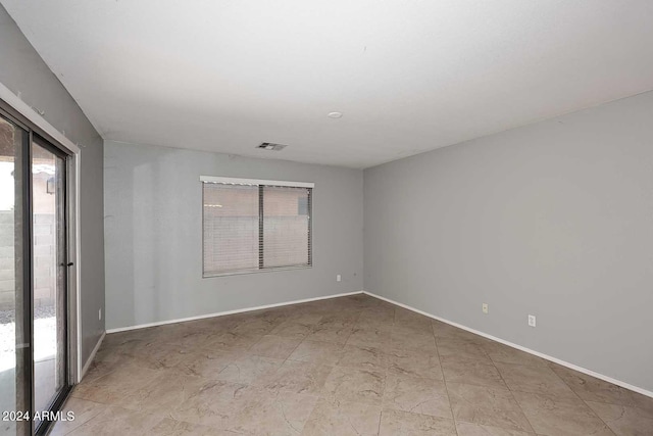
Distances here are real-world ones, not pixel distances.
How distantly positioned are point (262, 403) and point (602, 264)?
3135 mm

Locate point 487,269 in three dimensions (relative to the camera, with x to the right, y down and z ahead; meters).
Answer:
(1.95, 0.62, 3.67)

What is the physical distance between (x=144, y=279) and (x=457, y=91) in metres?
4.23

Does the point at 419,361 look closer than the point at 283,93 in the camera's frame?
No

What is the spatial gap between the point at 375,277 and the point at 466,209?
2.21m

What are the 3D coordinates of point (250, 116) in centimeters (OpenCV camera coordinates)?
(-75, -100, 298)

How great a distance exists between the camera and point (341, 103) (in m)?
2.62

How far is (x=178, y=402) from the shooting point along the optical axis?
2340 mm

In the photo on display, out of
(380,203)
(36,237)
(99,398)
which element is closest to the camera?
(36,237)

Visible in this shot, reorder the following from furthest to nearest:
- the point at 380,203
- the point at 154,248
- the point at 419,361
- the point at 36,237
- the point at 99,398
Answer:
the point at 380,203 → the point at 154,248 → the point at 419,361 → the point at 99,398 → the point at 36,237

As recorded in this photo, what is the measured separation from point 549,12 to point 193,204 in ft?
13.8

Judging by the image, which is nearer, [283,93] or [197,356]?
[283,93]

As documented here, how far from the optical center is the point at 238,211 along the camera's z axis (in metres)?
4.69

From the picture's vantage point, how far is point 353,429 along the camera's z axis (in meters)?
2.04

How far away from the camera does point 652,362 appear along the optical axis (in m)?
2.39

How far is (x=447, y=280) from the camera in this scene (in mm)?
4168

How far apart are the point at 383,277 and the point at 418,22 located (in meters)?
4.34

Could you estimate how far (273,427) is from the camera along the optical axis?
6.78 feet

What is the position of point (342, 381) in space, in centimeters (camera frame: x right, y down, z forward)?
(14, 143, 265)

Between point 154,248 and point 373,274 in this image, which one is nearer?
point 154,248

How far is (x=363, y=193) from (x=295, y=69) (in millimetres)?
3959

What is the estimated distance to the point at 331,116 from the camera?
296cm

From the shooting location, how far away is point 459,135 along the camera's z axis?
3.64 m
